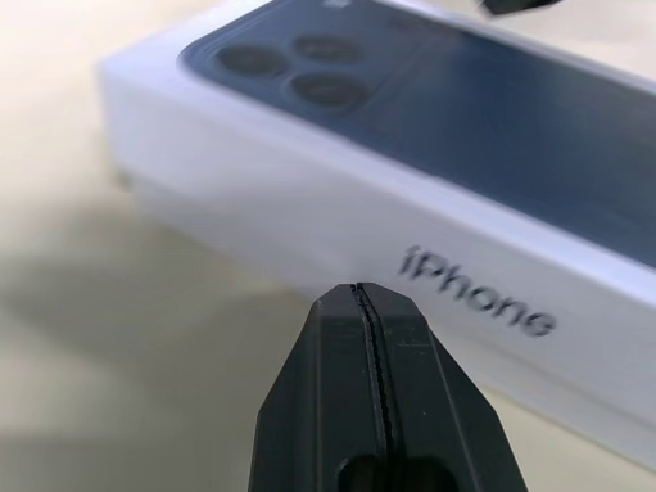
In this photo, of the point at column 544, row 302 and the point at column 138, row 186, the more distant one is the point at column 138, row 186.
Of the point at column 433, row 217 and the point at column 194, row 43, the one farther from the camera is the point at column 194, row 43.
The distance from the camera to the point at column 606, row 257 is 8.1cm.
